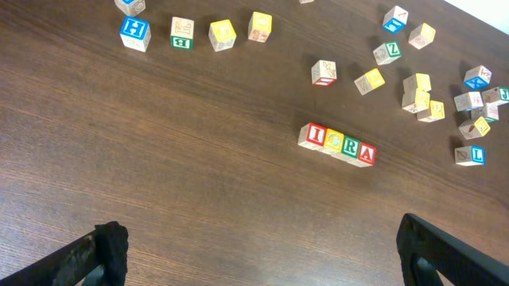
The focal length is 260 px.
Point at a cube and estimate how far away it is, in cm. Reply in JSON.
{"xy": [421, 39], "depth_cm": 50.6}
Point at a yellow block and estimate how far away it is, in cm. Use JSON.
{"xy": [223, 30], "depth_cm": 38.0}
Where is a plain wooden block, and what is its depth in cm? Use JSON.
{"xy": [324, 75], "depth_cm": 41.5}
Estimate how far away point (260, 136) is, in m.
0.396
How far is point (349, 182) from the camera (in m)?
0.423
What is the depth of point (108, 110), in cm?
34.3
